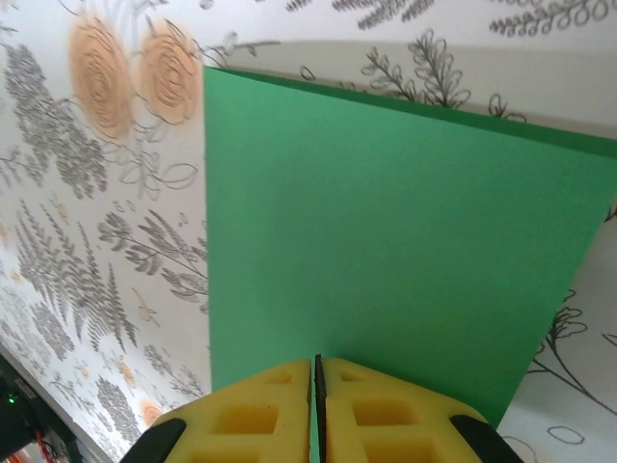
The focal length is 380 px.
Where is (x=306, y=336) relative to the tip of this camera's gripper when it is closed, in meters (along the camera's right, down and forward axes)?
(-0.003, -0.007, 0.008)

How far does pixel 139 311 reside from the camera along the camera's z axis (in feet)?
0.605

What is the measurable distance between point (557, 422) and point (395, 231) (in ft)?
0.183

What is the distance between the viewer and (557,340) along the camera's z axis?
75mm

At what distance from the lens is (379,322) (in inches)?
3.29

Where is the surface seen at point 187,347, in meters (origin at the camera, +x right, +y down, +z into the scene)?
(-0.055, 0.052, 0.168)

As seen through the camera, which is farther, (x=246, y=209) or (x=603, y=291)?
(x=246, y=209)

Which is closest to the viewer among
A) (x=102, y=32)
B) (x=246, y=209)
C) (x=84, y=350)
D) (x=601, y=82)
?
(x=601, y=82)

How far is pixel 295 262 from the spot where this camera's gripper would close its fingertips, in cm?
2.8

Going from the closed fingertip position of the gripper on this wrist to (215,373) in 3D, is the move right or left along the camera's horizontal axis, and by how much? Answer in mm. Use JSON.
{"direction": "left", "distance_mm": 39}

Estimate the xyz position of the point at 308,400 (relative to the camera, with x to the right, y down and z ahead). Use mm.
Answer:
(-1, 31, 69)

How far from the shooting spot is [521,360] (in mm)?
65

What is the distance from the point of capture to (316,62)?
85 millimetres

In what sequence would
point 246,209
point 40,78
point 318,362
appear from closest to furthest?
point 318,362 → point 246,209 → point 40,78

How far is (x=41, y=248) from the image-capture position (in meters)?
0.239

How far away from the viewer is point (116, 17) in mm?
120

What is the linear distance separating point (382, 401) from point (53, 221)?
0.216 meters

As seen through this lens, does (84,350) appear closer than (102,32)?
No

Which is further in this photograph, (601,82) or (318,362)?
(318,362)

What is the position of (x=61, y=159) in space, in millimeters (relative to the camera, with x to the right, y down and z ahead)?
(-120, -34, 178)

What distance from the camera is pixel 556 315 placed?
0.241 feet

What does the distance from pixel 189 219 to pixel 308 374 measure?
0.077 metres

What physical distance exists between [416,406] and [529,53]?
0.063 metres

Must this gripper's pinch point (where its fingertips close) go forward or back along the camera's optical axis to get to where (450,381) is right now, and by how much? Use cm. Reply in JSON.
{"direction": "back", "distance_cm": 1.8}

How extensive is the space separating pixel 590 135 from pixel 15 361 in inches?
21.58

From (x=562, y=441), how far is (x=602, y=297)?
37 mm

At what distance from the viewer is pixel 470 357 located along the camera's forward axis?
0.071 meters
